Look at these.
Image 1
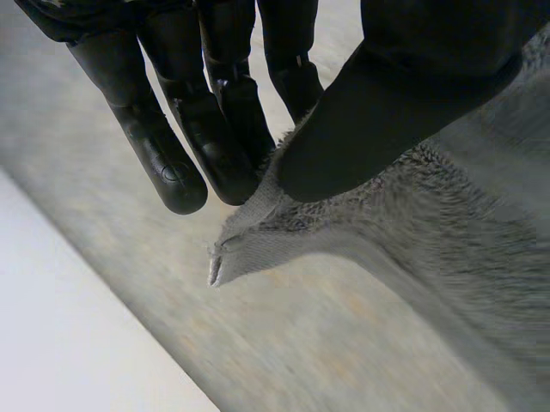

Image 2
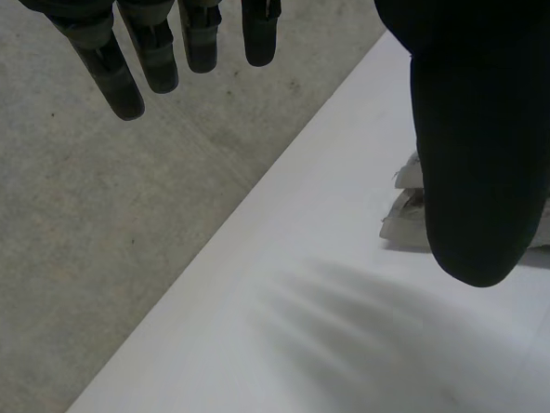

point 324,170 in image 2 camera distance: 508 mm
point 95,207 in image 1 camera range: 696 mm
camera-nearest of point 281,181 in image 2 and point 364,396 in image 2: point 364,396 in image 2
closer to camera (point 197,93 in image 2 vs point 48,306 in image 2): point 48,306 in image 2
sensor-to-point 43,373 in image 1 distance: 576 mm
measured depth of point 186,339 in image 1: 579 mm
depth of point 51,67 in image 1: 826 mm
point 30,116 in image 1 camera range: 812 mm
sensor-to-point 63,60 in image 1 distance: 819 mm
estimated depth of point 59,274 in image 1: 649 mm
